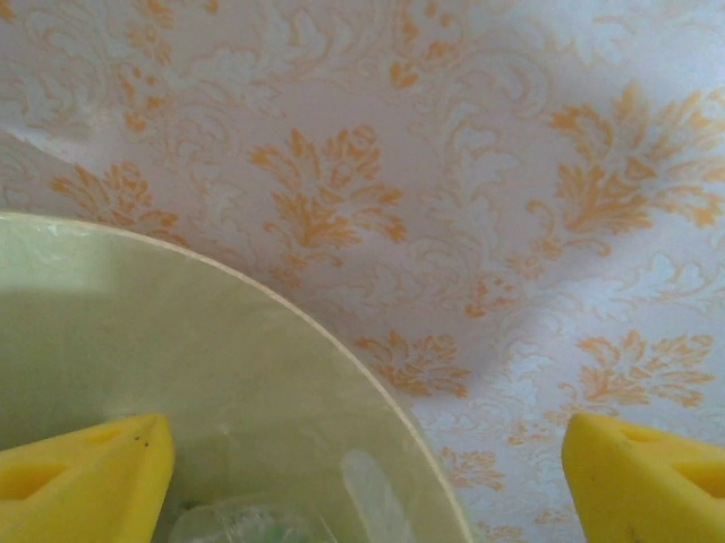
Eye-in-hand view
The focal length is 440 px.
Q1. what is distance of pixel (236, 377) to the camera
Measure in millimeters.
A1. Its depth is about 197 millimeters.

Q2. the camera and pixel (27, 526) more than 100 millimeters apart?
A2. Nope.

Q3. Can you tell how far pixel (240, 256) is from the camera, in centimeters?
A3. It's about 18.2 centimeters away.

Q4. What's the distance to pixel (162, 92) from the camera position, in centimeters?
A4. Approximately 14.1 centimeters.

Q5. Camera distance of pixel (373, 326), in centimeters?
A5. About 19.3 centimeters from the camera.

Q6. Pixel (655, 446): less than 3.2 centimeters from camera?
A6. Nope.

